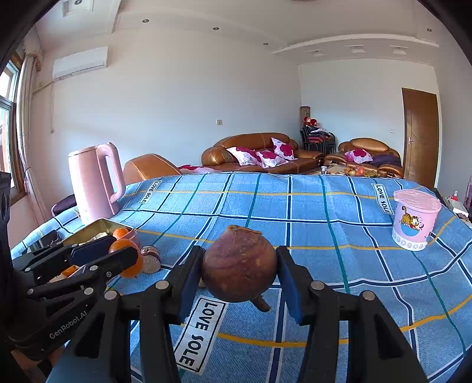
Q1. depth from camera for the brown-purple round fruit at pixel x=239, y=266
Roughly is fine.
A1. 9cm

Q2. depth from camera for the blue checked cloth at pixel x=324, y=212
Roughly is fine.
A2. 34cm

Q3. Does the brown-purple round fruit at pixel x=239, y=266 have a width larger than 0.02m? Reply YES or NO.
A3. YES

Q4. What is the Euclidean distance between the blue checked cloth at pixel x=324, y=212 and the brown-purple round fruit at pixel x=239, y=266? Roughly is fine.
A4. 30cm

